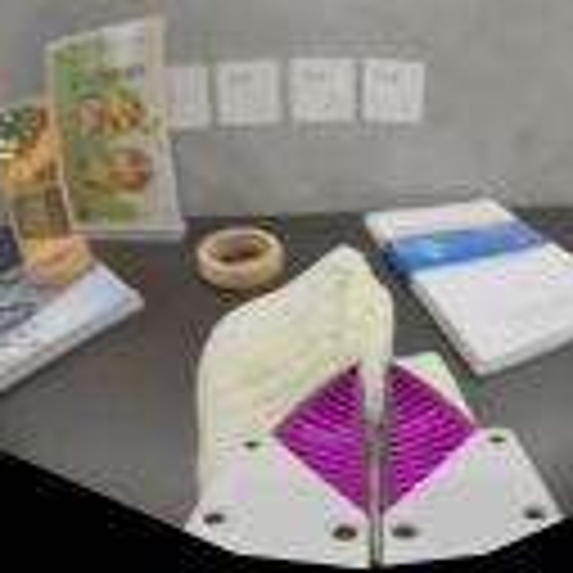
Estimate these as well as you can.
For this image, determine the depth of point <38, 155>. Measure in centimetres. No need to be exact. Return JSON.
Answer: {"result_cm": 40}
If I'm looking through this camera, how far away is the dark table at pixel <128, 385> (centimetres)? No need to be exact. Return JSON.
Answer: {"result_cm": 34}
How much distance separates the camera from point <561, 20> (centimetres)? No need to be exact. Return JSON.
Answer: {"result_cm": 39}
